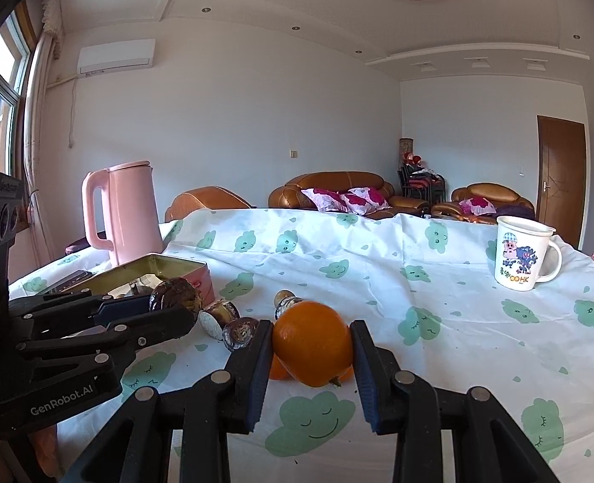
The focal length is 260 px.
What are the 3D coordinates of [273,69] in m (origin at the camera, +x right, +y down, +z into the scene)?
(-0.306, -2.109, 2.676)

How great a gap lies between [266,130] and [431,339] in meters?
2.986

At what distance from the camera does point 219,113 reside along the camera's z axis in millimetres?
2432

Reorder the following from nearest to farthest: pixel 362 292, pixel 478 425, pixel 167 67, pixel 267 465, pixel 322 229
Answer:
pixel 478 425 < pixel 267 465 < pixel 362 292 < pixel 322 229 < pixel 167 67

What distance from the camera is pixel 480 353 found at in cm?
17.6

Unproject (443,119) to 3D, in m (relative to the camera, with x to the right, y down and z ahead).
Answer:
(2.508, -2.194, 3.638)

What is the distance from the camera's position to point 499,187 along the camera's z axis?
9.545 feet

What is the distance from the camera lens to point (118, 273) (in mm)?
319

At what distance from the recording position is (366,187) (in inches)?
135.29

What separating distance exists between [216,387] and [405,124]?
521.2 centimetres

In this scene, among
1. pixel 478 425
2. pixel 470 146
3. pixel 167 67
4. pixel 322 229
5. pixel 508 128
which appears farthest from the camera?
pixel 470 146

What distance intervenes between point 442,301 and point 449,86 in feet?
15.917

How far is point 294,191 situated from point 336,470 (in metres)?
2.771

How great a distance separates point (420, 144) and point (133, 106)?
14.549 ft

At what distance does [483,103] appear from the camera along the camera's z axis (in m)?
2.986

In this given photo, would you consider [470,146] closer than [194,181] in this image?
No

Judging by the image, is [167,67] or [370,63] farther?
[370,63]

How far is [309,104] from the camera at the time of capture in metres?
3.070

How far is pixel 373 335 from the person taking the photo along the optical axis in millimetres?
229

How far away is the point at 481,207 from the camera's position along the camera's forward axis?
2756mm

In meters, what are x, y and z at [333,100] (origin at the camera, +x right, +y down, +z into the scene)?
(0.493, -2.019, 3.289)

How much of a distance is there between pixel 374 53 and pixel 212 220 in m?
4.140

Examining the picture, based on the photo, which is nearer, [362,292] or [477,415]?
[477,415]
